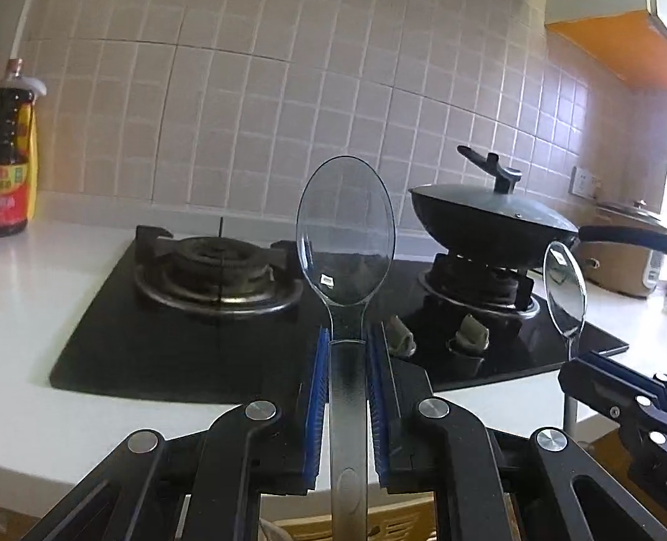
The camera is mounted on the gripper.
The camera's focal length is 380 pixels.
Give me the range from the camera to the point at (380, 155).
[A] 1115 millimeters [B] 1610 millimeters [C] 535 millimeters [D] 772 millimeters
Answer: [D] 772 millimeters
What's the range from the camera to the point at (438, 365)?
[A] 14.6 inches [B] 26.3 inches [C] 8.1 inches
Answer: [A] 14.6 inches
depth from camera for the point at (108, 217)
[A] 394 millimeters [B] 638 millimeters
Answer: [B] 638 millimeters
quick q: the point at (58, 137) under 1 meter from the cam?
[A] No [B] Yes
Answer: [B] Yes
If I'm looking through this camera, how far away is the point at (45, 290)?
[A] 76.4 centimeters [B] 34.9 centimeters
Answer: [B] 34.9 centimeters
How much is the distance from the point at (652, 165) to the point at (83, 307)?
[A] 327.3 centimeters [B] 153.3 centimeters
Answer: [B] 153.3 centimeters
